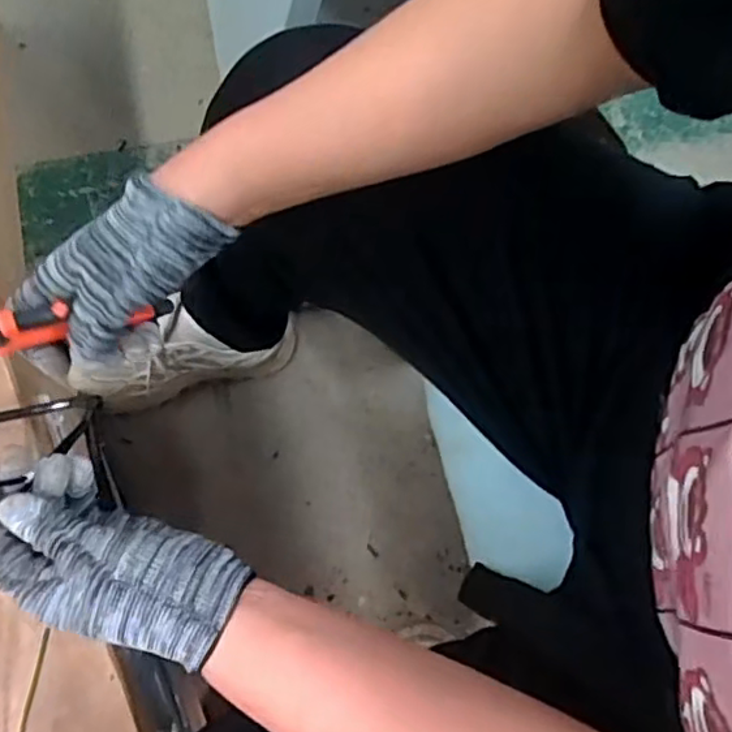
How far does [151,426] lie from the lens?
0.81m

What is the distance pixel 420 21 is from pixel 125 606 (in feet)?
1.00

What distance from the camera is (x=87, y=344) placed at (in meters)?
0.34

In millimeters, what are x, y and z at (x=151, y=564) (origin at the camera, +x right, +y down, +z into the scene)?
(-103, 94, 342)

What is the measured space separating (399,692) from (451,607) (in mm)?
474

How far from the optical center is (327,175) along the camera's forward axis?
14.39 inches

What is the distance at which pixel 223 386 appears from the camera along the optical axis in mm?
834

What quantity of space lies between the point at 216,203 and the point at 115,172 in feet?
1.99

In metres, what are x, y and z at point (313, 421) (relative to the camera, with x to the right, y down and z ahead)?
(-0.066, 0.061, 0.841)

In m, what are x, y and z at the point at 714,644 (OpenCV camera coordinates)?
(0.107, 0.087, 0.262)

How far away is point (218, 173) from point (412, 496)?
1.786 ft

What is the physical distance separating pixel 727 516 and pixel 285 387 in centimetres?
62.2

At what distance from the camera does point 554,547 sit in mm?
550

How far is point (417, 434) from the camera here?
83.2cm

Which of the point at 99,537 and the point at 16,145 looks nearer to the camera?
the point at 99,537

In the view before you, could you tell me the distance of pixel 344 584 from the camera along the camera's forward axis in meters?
0.80

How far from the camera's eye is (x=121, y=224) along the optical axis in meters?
0.34

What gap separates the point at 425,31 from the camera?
0.34 m

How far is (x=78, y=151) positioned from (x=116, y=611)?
0.72 metres

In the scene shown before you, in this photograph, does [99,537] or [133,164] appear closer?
[99,537]

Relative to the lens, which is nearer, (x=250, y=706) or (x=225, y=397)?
(x=250, y=706)
